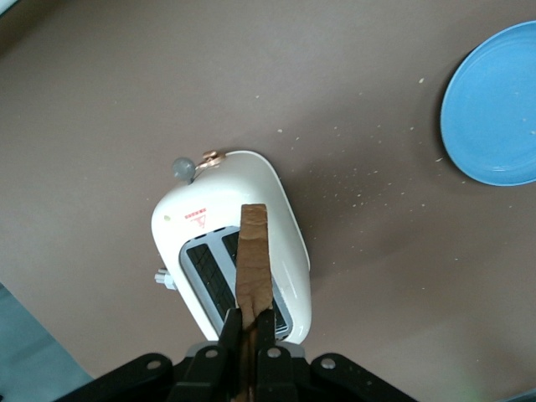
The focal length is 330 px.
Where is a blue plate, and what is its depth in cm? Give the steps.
Location: (488, 110)
Endpoints: (488, 39), (488, 183)
Apparent size = 183 - 39 = 144 px
Real size ~ 18.2 cm
Depth = focal length * real size / apparent size = 330 * 18.2 / 144 = 41.7 cm
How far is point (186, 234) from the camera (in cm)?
32.9
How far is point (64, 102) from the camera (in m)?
0.456
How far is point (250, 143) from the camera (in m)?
0.461
